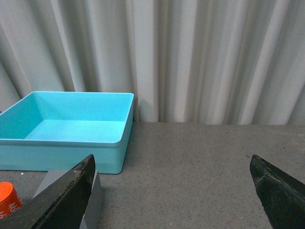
Tell me the distance from the camera to the cylinder located at x=8, y=198. 29.1cm
From the camera's point of view, is point x=16, y=40 or point x=130, y=210 farther away? point x=16, y=40
What's the range from the camera to point x=258, y=190? 9.1cm
